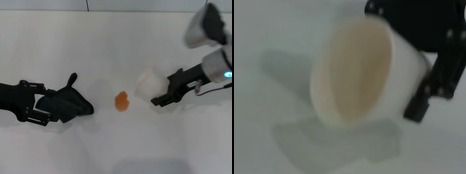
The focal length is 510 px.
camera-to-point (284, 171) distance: 0.37 m
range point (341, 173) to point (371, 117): 0.06 m
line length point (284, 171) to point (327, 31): 0.23 m
